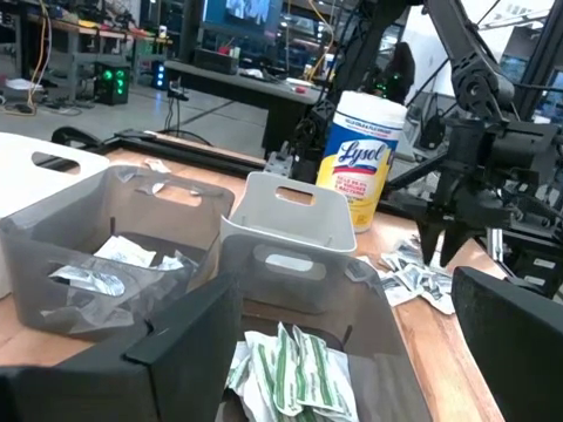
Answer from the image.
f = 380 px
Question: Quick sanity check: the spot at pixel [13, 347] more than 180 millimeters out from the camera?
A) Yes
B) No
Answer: A)

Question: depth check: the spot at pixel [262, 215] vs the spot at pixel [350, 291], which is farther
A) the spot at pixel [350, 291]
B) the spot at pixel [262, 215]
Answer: B)

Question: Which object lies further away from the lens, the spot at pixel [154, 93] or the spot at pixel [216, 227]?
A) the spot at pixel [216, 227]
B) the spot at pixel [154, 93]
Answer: B)

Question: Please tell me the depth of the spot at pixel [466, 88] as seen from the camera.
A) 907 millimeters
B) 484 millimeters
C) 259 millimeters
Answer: B)

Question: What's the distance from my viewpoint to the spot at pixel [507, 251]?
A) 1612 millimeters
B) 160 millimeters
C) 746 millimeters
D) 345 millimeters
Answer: C)

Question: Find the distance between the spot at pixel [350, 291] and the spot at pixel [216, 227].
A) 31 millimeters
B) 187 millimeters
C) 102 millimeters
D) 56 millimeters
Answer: B)

